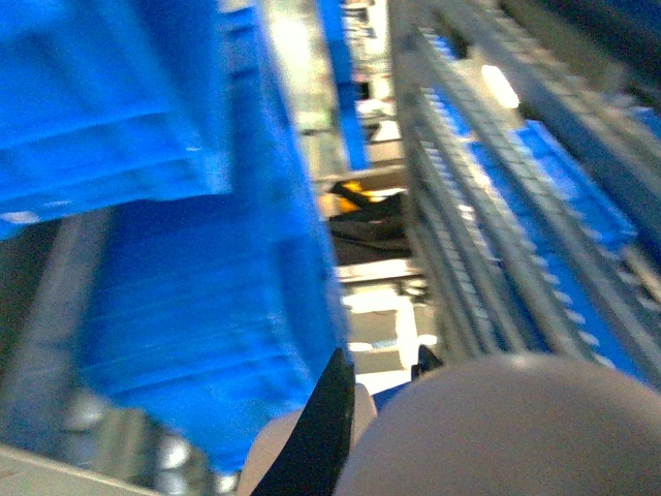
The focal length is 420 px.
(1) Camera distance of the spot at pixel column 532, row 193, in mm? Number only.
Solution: 619
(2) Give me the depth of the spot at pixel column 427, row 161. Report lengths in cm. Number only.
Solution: 94.5
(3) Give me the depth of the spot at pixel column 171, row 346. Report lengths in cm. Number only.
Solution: 34.2
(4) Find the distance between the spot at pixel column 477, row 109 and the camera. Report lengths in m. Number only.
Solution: 0.715
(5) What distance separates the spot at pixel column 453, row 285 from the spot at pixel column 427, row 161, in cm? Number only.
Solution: 29.0
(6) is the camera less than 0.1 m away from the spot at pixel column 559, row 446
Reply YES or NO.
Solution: YES
